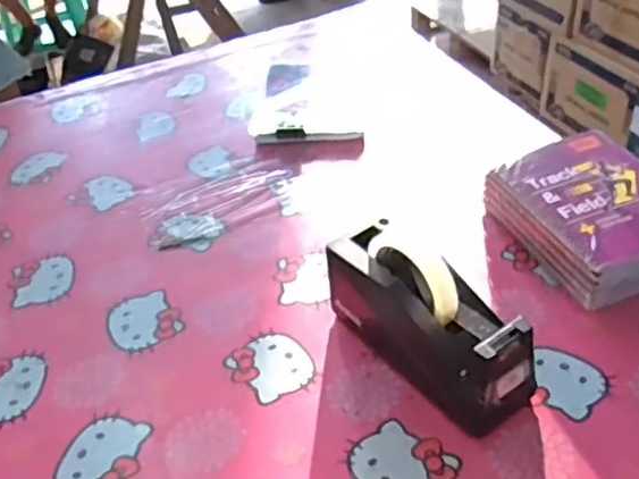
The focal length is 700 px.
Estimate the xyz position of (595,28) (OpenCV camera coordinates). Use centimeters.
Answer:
(76.5, -58.4, 195.1)

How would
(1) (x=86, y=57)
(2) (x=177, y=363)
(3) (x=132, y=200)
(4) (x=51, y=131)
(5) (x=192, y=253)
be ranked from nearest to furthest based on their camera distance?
(2) (x=177, y=363) < (5) (x=192, y=253) < (3) (x=132, y=200) < (4) (x=51, y=131) < (1) (x=86, y=57)

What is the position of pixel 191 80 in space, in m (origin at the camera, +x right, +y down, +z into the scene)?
(-0.210, -0.260, 1.139)

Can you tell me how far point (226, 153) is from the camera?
955 millimetres

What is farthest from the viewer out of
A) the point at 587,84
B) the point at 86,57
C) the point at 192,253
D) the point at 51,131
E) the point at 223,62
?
the point at 86,57

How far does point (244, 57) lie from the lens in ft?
3.84

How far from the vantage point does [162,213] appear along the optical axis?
86.8 cm

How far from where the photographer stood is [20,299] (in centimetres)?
77.3

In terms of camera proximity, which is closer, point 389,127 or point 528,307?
point 528,307

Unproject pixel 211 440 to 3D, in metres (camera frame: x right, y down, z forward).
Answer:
(-0.094, 0.176, 0.610)

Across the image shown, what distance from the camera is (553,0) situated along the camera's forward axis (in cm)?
206.0

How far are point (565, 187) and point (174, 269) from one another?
436 millimetres

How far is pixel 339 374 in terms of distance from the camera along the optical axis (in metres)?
0.65

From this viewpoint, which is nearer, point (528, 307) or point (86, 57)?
point (528, 307)

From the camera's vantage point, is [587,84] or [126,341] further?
[587,84]

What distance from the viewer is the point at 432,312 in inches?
23.32

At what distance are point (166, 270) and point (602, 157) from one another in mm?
503

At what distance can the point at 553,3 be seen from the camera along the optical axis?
2.06 meters

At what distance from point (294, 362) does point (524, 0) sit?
6.073 feet

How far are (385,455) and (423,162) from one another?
43.5cm

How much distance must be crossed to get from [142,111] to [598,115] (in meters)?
1.43

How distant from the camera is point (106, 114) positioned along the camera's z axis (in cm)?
108.1

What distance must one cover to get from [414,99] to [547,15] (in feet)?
4.26
